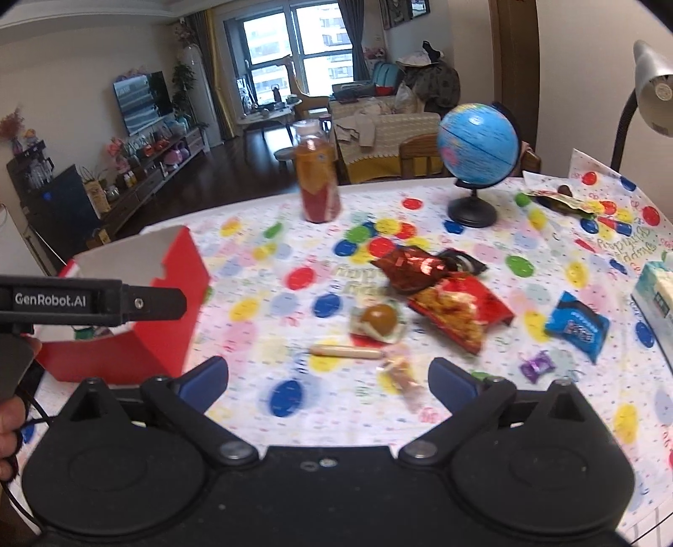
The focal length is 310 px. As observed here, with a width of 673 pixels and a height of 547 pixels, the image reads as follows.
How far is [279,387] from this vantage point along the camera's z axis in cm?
33.0

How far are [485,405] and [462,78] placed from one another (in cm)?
225.0

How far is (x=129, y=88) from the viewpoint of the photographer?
2557mm

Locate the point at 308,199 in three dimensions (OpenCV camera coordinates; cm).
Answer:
(-3.7, -15.5, 54.7)

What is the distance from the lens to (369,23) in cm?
331.2

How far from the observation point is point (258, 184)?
9.048 ft

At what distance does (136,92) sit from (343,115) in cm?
264.0

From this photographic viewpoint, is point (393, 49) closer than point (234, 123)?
Yes

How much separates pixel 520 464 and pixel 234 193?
292.2cm

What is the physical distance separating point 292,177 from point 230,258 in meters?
2.431

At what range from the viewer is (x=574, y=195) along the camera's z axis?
1.697ft

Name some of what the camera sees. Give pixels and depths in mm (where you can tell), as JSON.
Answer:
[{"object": "blue packet", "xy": [578, 326], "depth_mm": 281}, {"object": "small clear-wrapped candy", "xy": [400, 373]}, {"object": "sausage stick", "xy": [345, 351], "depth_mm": 347}, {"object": "purple candy", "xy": [536, 366], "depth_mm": 280}, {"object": "red snack bag", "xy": [459, 309], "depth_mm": 311}, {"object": "wrapped brown egg", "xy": [379, 320], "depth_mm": 352}]

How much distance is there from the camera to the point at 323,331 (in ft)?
1.254

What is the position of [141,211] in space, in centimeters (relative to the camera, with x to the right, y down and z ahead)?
(-197.6, -78.9, 281.2)

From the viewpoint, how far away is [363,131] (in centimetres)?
180.4

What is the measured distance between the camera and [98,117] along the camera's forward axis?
7.138 ft

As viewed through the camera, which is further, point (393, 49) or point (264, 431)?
point (393, 49)
